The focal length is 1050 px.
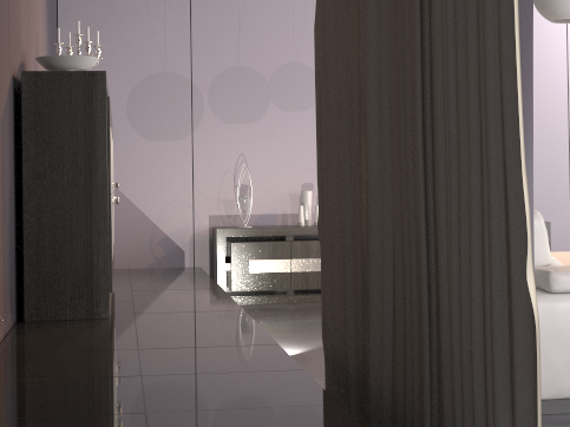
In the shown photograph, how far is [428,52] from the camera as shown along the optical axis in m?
2.48

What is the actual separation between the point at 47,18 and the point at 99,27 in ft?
3.50

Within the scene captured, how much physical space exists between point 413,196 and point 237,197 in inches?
203

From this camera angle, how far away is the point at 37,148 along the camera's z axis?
446 cm

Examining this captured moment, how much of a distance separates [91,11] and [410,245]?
567 centimetres

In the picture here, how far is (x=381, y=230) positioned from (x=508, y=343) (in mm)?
984

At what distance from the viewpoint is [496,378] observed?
1989 millimetres

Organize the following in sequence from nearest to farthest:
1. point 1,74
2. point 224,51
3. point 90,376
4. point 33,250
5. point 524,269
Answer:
point 524,269 < point 90,376 < point 1,74 < point 33,250 < point 224,51

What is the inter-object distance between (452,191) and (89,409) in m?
1.13

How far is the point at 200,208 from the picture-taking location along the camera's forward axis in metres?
7.92

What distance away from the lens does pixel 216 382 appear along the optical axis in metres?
3.04

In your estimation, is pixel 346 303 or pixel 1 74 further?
pixel 1 74

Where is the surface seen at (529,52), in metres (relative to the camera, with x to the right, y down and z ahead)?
(0.53, -0.35, 2.27)

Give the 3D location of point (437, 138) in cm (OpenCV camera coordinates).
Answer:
(34, -17, 233)

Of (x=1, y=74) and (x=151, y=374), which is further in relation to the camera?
(x=1, y=74)

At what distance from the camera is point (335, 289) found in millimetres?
3481

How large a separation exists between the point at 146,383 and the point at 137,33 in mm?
5176

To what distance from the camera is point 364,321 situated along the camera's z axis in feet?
10.2

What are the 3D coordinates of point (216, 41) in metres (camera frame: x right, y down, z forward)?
(-0.52, -1.31, 7.91)

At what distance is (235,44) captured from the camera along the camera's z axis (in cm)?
793

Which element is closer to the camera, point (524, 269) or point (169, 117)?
point (524, 269)

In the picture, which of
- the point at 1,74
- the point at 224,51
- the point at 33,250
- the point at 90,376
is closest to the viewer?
the point at 90,376

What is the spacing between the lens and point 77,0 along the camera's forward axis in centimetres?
774
